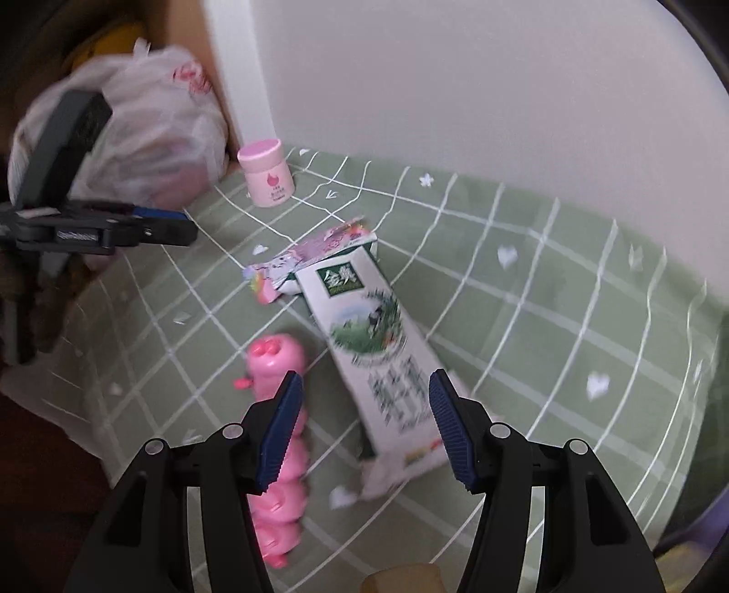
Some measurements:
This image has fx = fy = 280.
[INFO] direct distance pixel (578, 331)–pixel (182, 389) (centimetres): 25.1
[INFO] camera distance difference pixel (277, 145) vs pixel (447, 197) (centimetres): 5.1
[INFO] pixel (287, 218)–pixel (277, 145) distance (centimetres): 8.7
